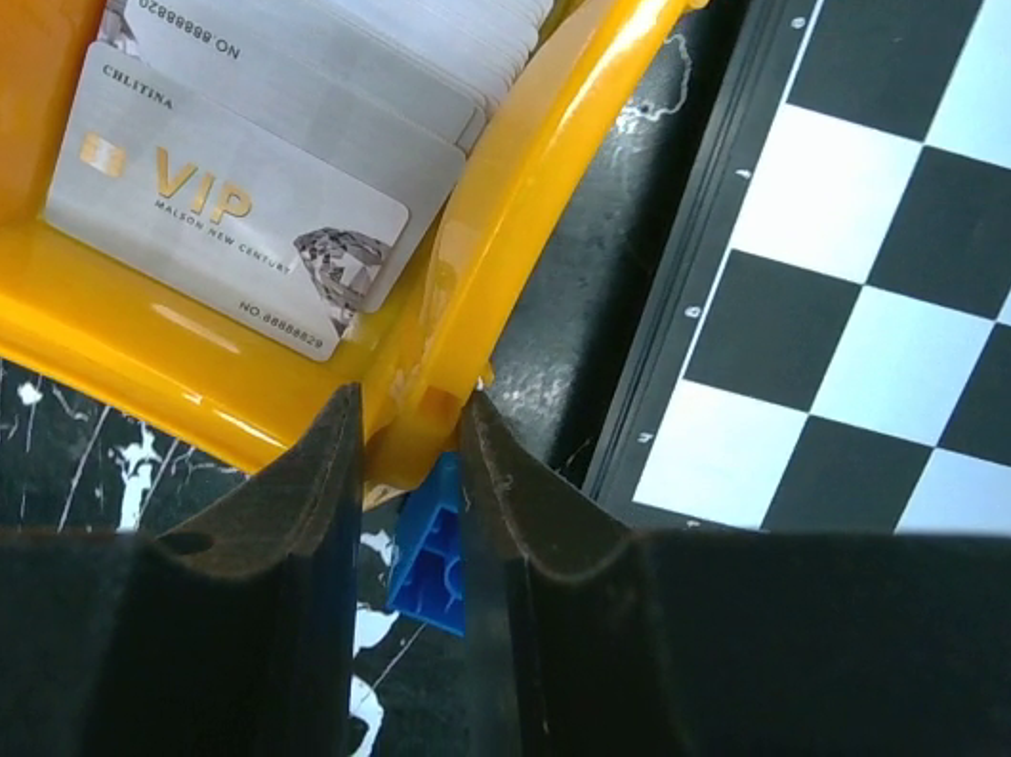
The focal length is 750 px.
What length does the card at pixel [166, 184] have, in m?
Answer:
0.085 meters
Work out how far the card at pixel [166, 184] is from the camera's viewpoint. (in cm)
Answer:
18.8 centimeters
